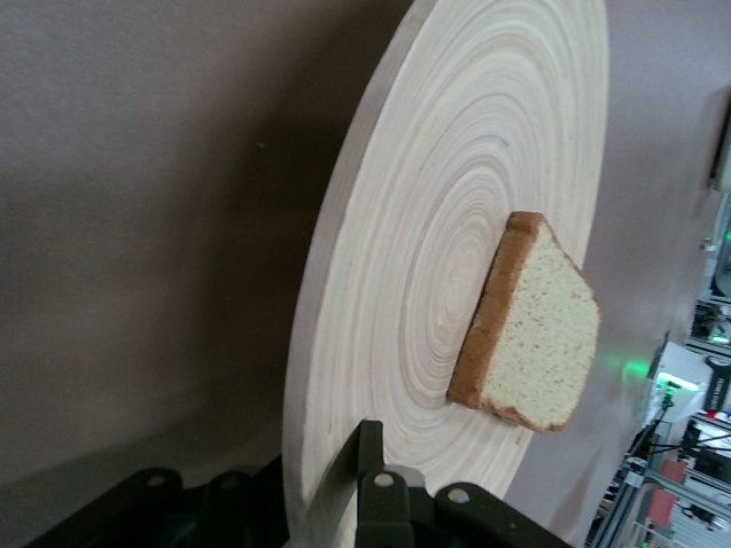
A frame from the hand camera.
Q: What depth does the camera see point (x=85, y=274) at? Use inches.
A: 4.5
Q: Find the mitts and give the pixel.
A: No mitts visible.
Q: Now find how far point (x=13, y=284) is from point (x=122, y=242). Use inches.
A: 1.0
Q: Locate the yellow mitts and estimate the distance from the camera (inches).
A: Not found.
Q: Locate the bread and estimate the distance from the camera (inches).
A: (x=534, y=326), 9.5 inches
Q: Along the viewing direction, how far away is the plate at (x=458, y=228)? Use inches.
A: 7.8
